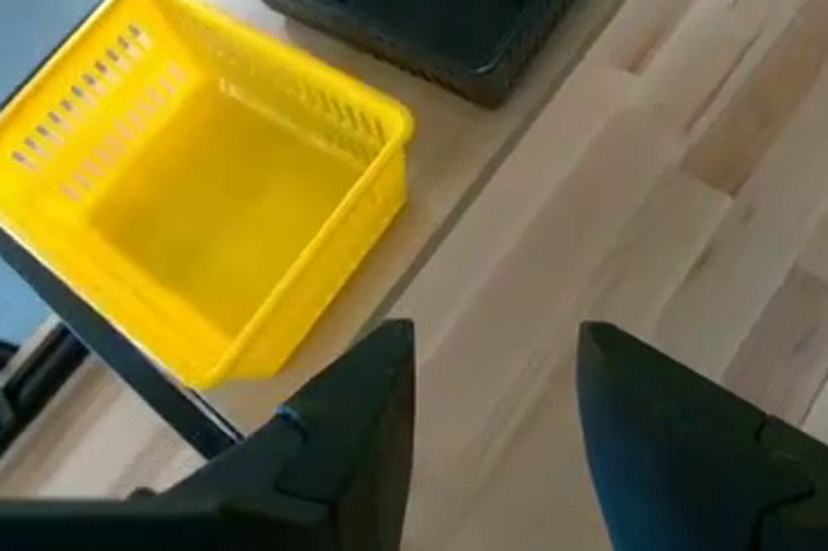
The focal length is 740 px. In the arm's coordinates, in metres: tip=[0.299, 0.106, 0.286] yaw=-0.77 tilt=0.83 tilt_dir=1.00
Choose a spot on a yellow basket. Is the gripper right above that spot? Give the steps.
Yellow basket: at (186, 165)
Where the gripper would land: (589, 524)
Error right in the picture ≈ -0.165 m
Error up in the picture ≈ 0.145 m
Picture right, in the arm's axes = (cos(yaw), sin(yaw)) = (cos(-0.77), sin(-0.77)) = (0.718, -0.696)
Picture up, in the arm's axes = (-sin(yaw), cos(yaw)) = (0.696, 0.718)
Move = error right * picture right + error up * picture up = -0.165 * (0.718, -0.696) + 0.145 * (0.696, 0.718) = (-0.018, 0.219) m
Target = tip + move = (0.299, 0.106) + (-0.018, 0.219) = (0.281, 0.325) m
Distance to move = sqrt((-0.018)^2 + 0.219^2) = 0.220 m
Lined up (within 0.02 m)? 0.220 >= 0.02, so no
